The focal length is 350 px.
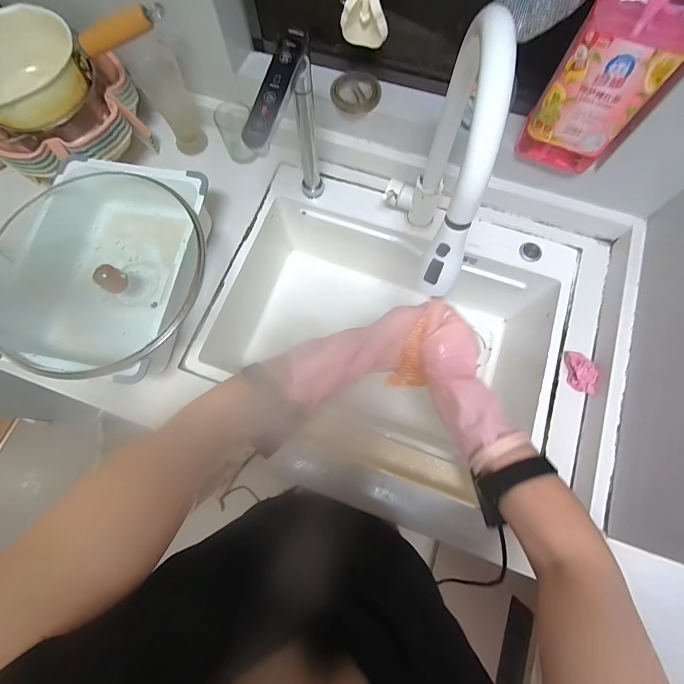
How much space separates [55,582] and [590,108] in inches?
26.88

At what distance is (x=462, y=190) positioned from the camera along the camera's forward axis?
0.316 m

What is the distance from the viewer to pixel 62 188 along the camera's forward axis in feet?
1.824

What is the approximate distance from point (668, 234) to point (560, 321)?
200mm

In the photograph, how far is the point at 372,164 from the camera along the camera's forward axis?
649 millimetres

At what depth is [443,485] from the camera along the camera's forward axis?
0.533 m

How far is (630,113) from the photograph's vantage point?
0.440 m

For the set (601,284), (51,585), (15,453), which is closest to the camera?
(51,585)

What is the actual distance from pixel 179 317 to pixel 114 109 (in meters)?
0.396

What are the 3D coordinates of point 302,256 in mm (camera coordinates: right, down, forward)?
(-101, -218, 880)

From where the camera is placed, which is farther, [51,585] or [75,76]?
[75,76]

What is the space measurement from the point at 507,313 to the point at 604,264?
0.798 feet

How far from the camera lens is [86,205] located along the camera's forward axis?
0.592m

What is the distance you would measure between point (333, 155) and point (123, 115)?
0.364m

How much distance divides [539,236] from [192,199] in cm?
61.0

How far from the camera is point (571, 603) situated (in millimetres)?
260

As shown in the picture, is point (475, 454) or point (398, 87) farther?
point (398, 87)

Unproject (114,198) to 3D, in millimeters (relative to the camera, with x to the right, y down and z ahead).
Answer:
(-407, -257, 624)

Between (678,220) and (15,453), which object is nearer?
(678,220)

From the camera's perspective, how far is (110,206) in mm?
623

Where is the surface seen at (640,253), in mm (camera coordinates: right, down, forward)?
(490, -144, 570)

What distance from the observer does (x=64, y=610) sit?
17.2 centimetres

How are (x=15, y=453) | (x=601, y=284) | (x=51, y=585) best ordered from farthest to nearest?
(x=15, y=453) → (x=601, y=284) → (x=51, y=585)
